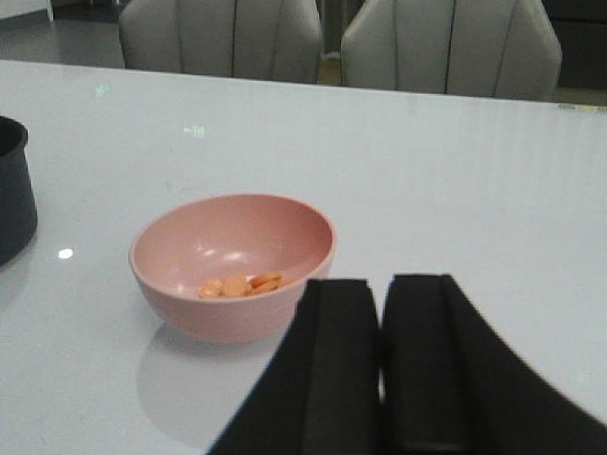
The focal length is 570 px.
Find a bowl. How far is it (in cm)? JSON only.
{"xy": [248, 235], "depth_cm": 44.5}
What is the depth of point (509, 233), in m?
0.524
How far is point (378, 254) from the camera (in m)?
0.483
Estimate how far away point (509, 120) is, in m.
0.812
